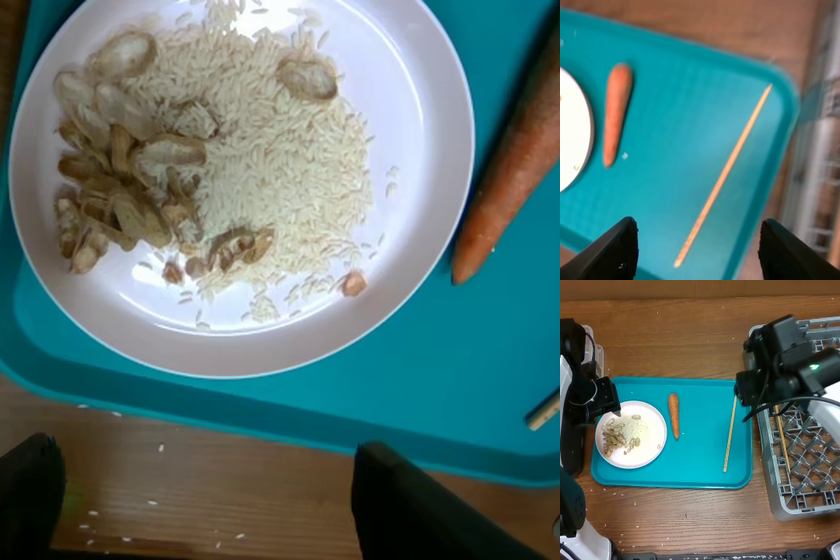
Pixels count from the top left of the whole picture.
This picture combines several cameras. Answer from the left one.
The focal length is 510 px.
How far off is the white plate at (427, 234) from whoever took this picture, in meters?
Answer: 0.24
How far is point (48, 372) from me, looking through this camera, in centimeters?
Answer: 25
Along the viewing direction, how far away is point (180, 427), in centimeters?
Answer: 30
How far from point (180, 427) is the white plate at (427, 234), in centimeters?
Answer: 18
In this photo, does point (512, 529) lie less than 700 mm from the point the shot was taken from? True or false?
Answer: true
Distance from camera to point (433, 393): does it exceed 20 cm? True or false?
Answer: true
